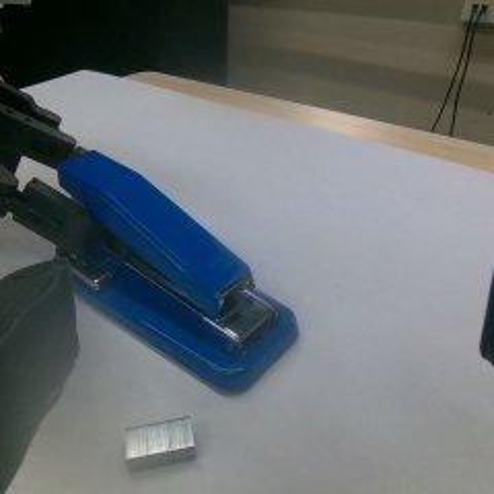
Q1. If you slide a sheet of paper down over the printed photo from its top edge, which of the stapler at pixel (x=173, y=272) or the staples at pixel (x=159, y=439) gets hidden first?
A1. the stapler

Q2. Which of the staples at pixel (x=159, y=439) or the stapler at pixel (x=173, y=272) has the larger y coordinate if y increases upward in the image?
A2. the stapler

